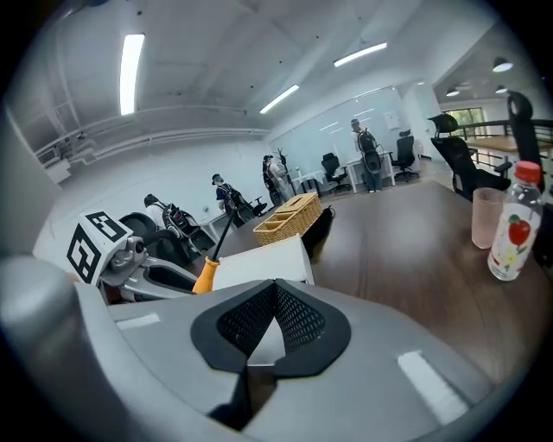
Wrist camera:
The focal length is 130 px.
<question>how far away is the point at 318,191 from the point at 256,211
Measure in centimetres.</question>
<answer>Best guess: 189.2 cm.</answer>
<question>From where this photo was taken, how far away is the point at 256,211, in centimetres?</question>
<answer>That's 321.3 cm.</answer>
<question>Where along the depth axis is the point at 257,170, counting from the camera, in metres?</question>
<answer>Its depth is about 4.127 m.</answer>
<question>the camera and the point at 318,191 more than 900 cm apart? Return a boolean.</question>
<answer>false</answer>
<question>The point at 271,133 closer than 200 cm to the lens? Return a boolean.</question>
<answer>false</answer>
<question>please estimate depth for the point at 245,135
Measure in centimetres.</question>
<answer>About 385.7 cm.</answer>
